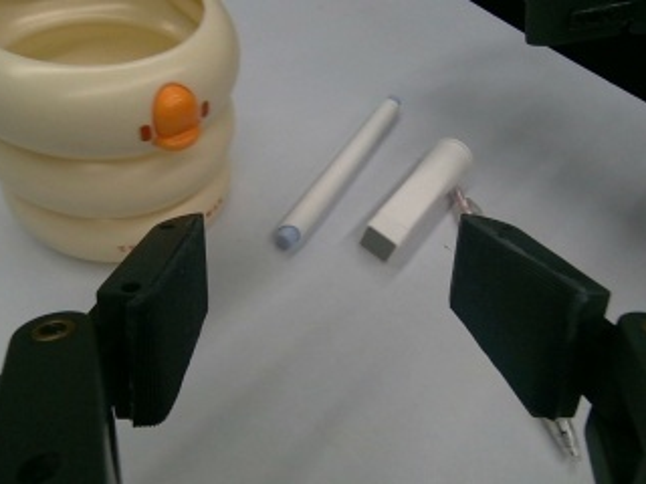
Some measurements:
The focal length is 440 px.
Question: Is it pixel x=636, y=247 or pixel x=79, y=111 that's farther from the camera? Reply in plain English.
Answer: Pixel x=636, y=247, I'd say.

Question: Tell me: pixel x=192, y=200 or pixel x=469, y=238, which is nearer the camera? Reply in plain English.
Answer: Pixel x=469, y=238 is nearer.

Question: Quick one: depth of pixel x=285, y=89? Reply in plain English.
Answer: 11.7 in.

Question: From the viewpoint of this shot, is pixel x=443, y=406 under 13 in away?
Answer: yes

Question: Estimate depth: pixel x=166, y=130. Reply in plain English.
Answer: The camera is 5.5 in from pixel x=166, y=130.

